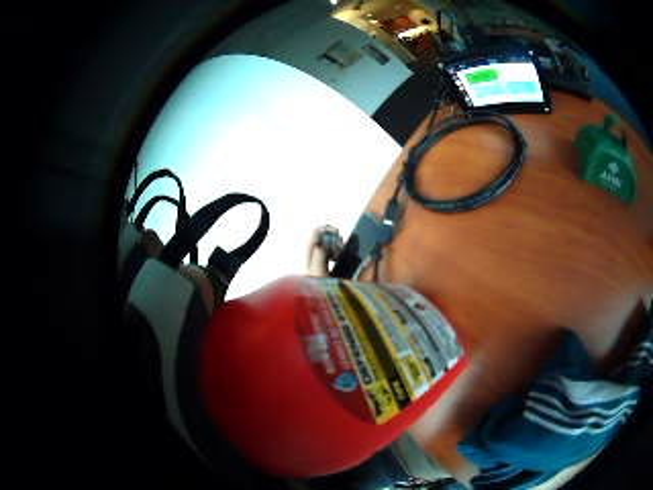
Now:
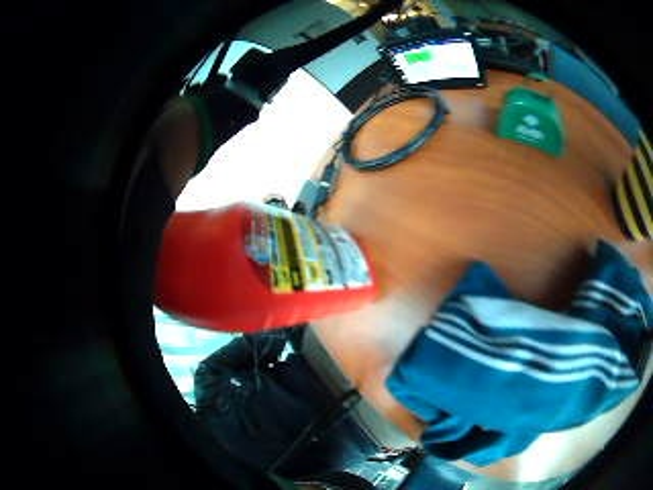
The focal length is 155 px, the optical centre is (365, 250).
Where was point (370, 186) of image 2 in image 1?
[446, 232]
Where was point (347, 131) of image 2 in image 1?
[409, 161]
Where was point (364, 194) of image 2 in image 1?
[439, 241]
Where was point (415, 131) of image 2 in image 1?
[493, 168]
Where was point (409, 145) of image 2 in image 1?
[492, 186]
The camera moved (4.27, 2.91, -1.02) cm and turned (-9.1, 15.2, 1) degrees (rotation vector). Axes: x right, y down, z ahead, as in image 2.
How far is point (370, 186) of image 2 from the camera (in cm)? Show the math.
In image 1: (446, 232)
Lens distortion: too large to triangulate
Depth by eye ≈ 19.5 cm
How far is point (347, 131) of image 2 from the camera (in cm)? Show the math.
In image 1: (409, 161)
Lens distortion: too large to triangulate
Depth by eye ≈ 25.2 cm
